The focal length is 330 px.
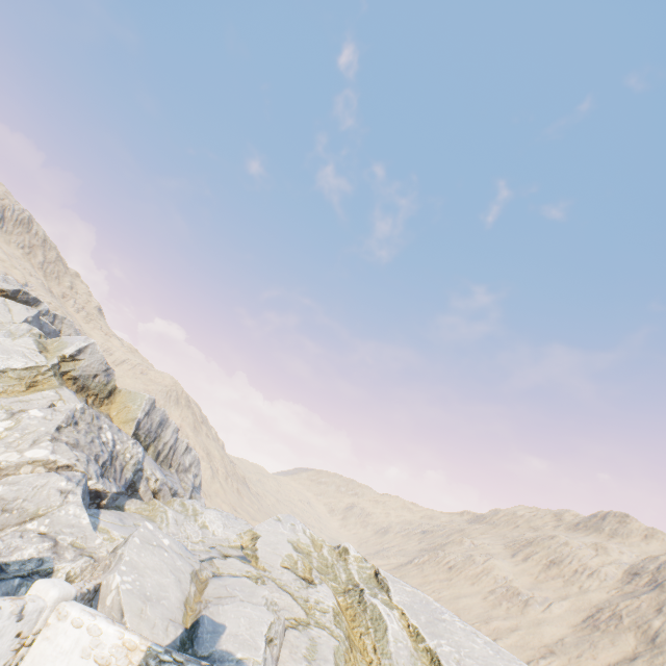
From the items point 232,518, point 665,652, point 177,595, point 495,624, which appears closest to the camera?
point 177,595

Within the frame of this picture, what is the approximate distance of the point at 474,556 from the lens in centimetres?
6794

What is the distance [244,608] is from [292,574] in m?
5.41

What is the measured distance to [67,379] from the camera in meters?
24.3

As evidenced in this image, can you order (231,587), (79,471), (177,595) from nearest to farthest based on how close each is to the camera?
(177,595), (231,587), (79,471)

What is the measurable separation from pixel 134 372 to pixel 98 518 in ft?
232

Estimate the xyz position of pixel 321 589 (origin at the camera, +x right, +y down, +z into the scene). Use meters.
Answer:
(-0.50, 10.63, 13.80)

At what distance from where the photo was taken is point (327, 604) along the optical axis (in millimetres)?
12883

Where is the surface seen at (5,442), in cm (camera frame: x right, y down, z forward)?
(-1398, 469, 1423)

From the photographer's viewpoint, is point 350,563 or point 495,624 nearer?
point 350,563

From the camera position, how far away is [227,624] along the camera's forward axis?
9.22m

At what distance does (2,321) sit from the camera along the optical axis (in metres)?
27.2

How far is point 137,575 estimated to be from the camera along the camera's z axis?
9.88 m

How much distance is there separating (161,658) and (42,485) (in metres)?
9.35

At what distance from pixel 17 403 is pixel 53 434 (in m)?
7.22

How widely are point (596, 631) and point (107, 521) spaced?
57.9 m

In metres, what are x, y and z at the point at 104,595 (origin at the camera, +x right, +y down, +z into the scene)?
(-6.45, 7.42, 9.41)

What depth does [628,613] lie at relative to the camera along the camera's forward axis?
42344 mm

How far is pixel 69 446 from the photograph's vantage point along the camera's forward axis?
51.1ft

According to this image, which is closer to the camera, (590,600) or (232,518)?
(232,518)

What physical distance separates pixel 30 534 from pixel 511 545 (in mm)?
97026

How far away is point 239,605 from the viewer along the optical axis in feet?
32.7
